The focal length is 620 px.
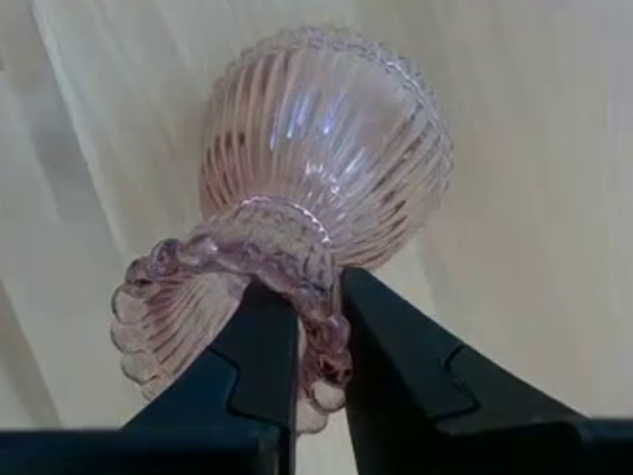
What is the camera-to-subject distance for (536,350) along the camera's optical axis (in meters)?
0.208

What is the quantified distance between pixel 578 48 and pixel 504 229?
57mm

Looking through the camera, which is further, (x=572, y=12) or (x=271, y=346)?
(x=572, y=12)

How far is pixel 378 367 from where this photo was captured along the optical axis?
0.257 ft

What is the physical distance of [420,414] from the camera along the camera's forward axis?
2.59 inches

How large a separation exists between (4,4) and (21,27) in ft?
0.045

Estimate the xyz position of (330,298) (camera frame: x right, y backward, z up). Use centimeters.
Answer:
(0.2, -9.6, -0.9)

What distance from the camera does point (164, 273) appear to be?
111mm

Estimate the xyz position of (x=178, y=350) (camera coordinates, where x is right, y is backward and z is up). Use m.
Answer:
(-0.026, -0.116, -0.021)

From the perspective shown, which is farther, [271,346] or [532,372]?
[532,372]

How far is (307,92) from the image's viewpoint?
0.138 m

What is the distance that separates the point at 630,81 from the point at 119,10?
150 mm

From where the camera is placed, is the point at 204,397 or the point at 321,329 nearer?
the point at 204,397

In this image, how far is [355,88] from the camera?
14.2 centimetres

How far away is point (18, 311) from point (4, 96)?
0.390 ft

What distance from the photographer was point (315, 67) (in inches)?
5.66

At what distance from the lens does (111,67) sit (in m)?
0.172
